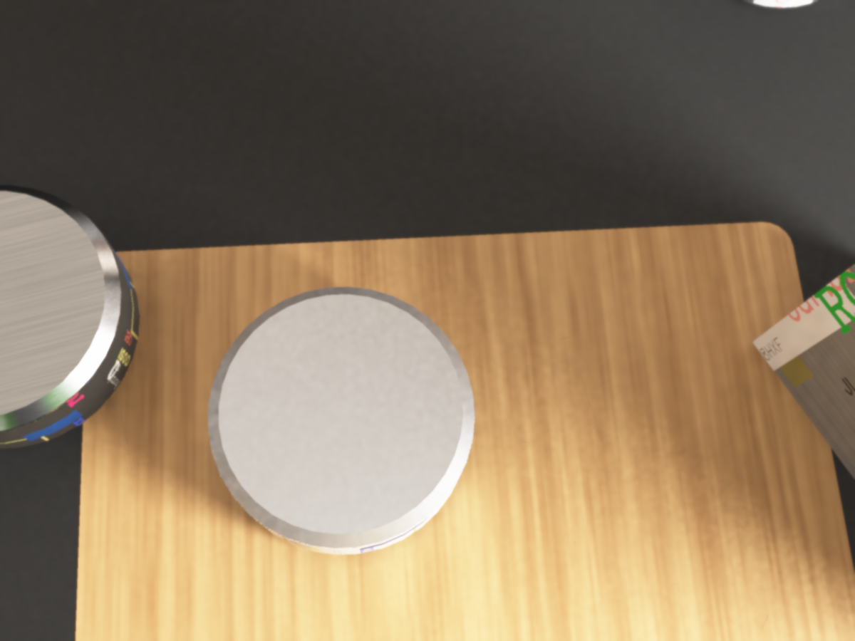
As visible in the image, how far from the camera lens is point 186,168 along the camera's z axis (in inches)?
14.71

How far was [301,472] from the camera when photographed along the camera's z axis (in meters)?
0.307

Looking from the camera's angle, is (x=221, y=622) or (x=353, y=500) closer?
(x=353, y=500)

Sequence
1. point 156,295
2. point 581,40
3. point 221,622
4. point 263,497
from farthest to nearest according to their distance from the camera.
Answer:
point 581,40, point 156,295, point 221,622, point 263,497

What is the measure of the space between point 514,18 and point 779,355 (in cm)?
16.8

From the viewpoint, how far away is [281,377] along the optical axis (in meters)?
0.316

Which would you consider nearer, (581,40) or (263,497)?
(263,497)

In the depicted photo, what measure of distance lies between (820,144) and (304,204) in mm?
202

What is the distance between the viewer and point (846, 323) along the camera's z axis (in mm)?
303

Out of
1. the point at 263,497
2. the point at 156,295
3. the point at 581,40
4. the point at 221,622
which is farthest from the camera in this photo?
the point at 581,40

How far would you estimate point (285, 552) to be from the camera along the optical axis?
1.095 feet

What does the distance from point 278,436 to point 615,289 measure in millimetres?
137

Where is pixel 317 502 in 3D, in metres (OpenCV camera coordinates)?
(-0.034, 0.056, 0.305)

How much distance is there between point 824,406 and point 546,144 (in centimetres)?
14.0

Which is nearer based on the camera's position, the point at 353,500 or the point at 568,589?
the point at 353,500

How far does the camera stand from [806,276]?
0.372 m

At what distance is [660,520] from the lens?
1.124ft

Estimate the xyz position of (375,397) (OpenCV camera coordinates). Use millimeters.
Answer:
(-17, 24, 315)

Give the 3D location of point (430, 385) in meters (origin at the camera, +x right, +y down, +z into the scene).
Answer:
(0.001, 0.021, 0.317)

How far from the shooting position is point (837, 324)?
30.8 centimetres

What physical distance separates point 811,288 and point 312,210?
7.43 inches

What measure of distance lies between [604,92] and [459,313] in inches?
4.29

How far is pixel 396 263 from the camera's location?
0.366m
